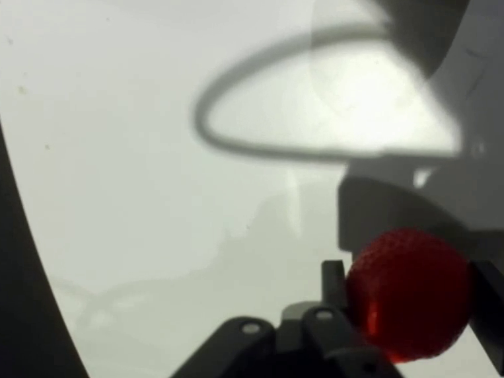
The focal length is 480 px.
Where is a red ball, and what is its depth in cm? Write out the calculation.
Pixel: (407, 275)
Edges: (361, 253), (459, 335)
Apparent span = sqrt((459 - 361)^2 + (335 - 253)^2) = 128 px
Actual span ≈ 3.9 cm
Distance = focal length * actual span / apparent span = 480 * 3.9 / 128 = 14.6 cm
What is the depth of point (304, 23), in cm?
16.9
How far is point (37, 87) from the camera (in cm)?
20.8
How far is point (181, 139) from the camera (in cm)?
19.9
